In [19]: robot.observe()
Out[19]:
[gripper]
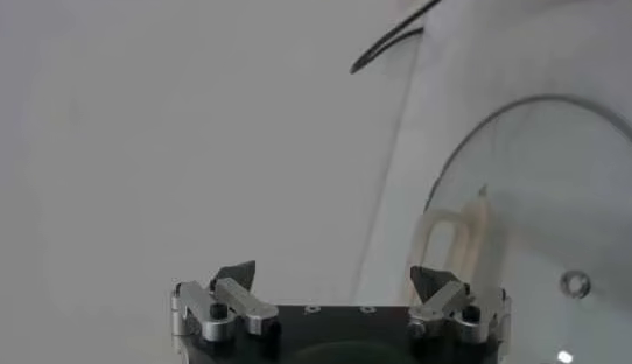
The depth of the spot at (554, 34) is 285 mm.
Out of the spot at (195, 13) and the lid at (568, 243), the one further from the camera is the spot at (195, 13).
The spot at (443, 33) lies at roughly 488 mm from the camera.
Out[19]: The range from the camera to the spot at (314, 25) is 552 mm.
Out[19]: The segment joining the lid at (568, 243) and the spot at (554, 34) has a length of 160 mm.
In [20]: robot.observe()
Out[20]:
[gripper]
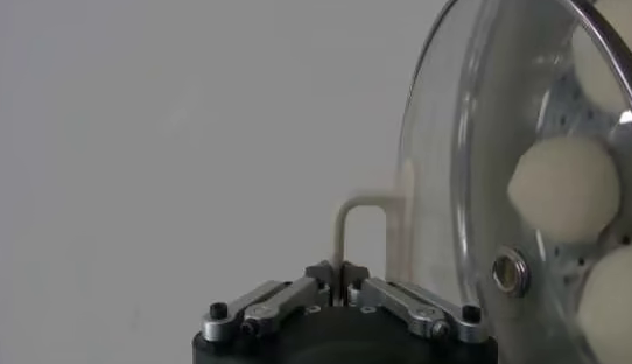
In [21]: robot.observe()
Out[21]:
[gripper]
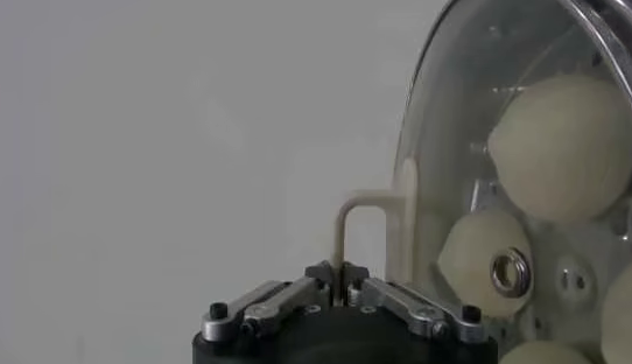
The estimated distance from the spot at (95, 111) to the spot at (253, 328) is 489 mm.
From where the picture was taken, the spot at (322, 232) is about 552 mm away.
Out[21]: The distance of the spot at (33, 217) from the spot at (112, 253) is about 119 mm.
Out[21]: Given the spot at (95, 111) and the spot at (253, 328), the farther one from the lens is the spot at (95, 111).
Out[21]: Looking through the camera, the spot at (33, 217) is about 525 mm away.
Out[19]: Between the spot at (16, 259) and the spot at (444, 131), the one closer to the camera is the spot at (444, 131).
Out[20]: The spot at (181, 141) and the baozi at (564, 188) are 464 mm apart.
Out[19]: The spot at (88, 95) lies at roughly 525 mm from the camera.
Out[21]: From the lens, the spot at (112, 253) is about 534 mm away.
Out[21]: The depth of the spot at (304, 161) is 546 mm.
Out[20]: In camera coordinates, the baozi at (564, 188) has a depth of 251 mm.
